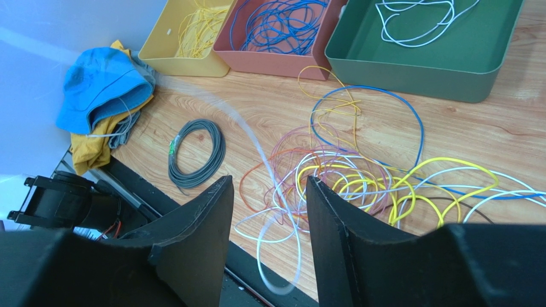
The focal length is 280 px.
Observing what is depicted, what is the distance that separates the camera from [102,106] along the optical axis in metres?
0.55

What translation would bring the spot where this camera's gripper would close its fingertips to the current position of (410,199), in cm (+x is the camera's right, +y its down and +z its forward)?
(15.3, 3.4, 14.8)

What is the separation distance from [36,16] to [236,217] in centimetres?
61.3

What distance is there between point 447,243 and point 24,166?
865mm

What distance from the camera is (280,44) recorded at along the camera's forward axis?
1.554 feet

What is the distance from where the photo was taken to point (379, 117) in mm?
346

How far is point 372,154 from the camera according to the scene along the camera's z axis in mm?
334

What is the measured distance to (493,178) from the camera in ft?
0.88

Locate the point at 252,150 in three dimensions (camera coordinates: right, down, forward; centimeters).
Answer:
(-2.6, -0.3, 42.1)

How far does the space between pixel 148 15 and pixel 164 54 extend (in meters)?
0.22

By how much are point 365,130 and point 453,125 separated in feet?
0.31

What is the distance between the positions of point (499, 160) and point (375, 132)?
0.409 ft

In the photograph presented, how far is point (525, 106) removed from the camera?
0.28 metres

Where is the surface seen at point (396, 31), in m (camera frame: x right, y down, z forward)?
(0.175, -0.168, 0.378)

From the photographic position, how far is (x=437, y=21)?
1.164ft

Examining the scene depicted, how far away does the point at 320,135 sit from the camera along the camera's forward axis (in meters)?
0.38

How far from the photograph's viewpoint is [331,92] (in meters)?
0.39

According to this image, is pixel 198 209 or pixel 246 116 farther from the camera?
pixel 246 116

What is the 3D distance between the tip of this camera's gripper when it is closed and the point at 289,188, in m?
0.22

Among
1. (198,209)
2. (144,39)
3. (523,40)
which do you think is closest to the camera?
(198,209)

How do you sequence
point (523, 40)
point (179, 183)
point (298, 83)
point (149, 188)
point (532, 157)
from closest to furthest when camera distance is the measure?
point (532, 157)
point (523, 40)
point (298, 83)
point (179, 183)
point (149, 188)

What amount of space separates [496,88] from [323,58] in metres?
0.20

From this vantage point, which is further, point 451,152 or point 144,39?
point 144,39

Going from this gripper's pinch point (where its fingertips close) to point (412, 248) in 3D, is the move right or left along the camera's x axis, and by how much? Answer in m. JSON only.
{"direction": "right", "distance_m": 0.023}

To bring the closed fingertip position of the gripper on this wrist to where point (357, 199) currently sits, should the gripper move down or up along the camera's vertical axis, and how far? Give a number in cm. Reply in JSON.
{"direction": "down", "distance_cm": 3.8}

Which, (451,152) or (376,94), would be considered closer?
(451,152)

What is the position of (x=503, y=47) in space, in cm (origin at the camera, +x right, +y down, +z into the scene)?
(25.4, -11.3, 29.5)
